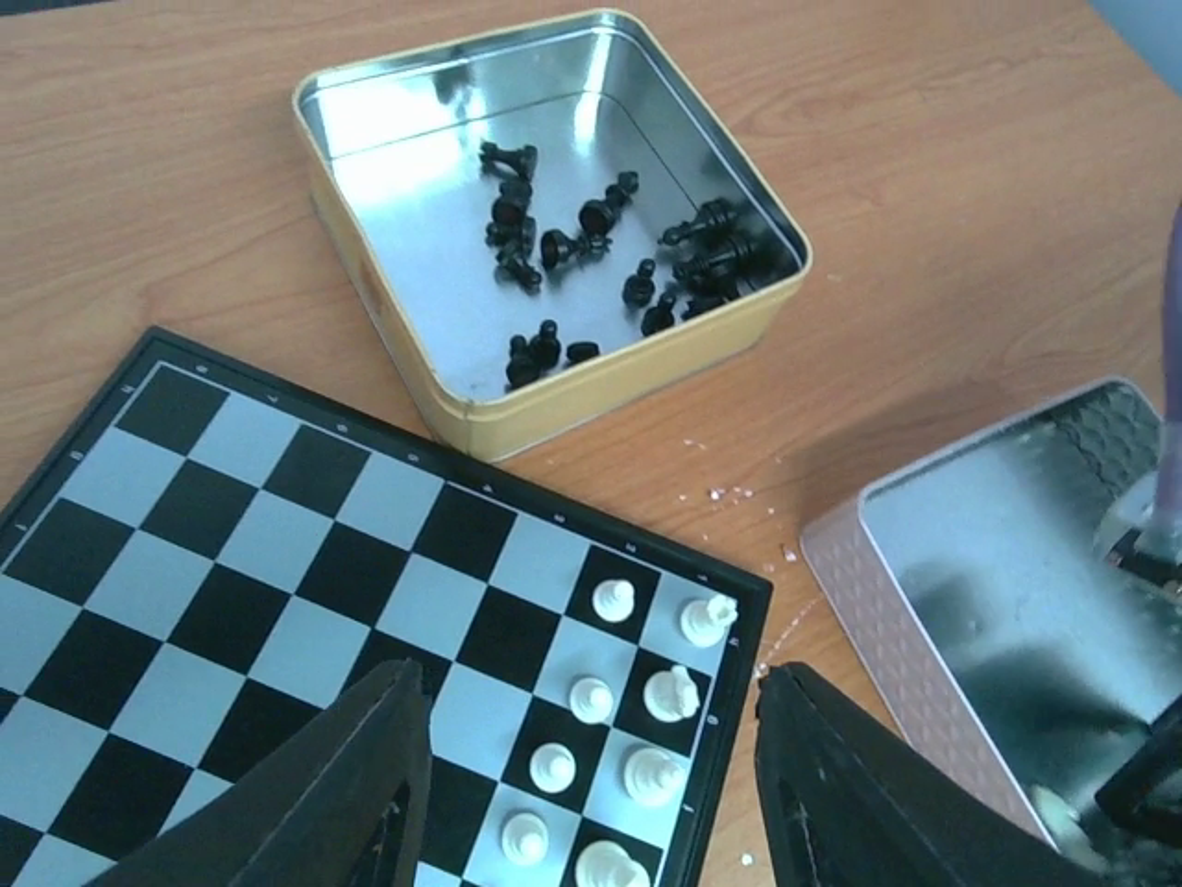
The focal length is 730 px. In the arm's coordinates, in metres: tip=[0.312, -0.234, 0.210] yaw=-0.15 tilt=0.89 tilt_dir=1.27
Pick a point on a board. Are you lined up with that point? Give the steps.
Board: at (231, 540)
Where the gripper would land if it went straight down: (501, 760)
Error right in the image ≈ -0.105 m
Error up in the image ≈ 0.074 m
Image right, in the arm's axes = (cos(yaw), sin(yaw)) = (cos(-0.15), sin(-0.15)) = (0.989, -0.149)
Image up, in the arm's axes = (-sin(yaw), cos(yaw)) = (0.149, 0.989)
Move = error right × image right + error up × image up = -0.105 × (0.989, -0.149) + 0.074 × (0.149, 0.989) = (-0.093, 0.089) m
Target = tip + move = (0.312, -0.234) + (-0.093, 0.089) = (0.219, -0.145) m
Distance to move = √((-0.093)² + 0.089²) = 0.129 m
Lined up (within 0.02 m)? 0.129 ≥ 0.02, so no
